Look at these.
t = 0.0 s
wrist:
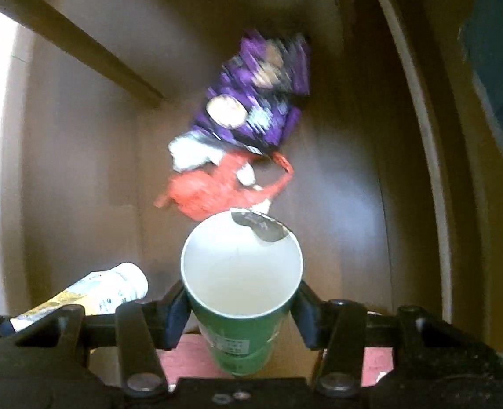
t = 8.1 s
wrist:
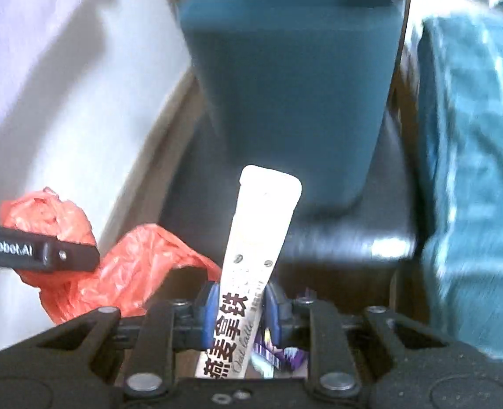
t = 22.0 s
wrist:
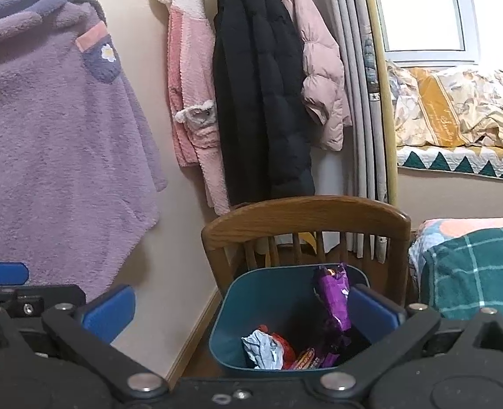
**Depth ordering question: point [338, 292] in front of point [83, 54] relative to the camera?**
Yes.

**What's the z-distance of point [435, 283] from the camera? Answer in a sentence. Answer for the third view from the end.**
That's 44.6 cm.

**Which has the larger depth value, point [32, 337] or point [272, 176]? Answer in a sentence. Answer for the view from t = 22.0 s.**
Point [272, 176], it's more distant.

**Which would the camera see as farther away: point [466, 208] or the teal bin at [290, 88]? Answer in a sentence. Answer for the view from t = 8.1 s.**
Point [466, 208] is deeper.

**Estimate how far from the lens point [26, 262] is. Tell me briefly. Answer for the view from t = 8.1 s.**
16.2 cm or so.

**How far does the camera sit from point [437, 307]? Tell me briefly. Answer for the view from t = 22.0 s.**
About 55.1 cm.

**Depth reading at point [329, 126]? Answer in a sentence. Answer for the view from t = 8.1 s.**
That's 32.6 cm.

